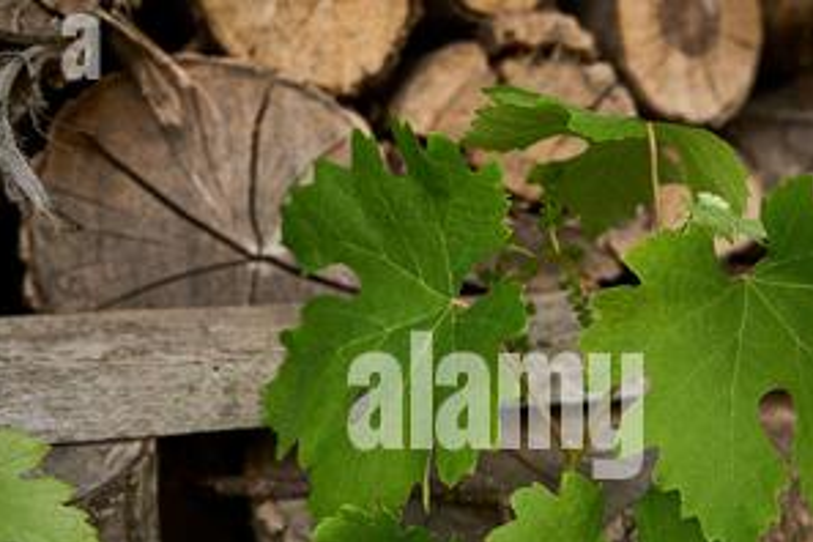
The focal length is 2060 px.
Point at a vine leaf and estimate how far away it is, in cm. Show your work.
Position in the image: (390, 307)
Opposite edges: (327, 515), (431, 138)
Apparent size = √((431 − 327)² + (515 − 138)²) = 391 px
Actual size ≈ 13.4 cm
Depth = focal length × actual size ÷ apparent size = 2060 × 13.4 ÷ 391 = 70.6 cm
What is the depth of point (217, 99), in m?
0.84
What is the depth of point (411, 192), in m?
0.69
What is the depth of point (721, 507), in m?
0.67
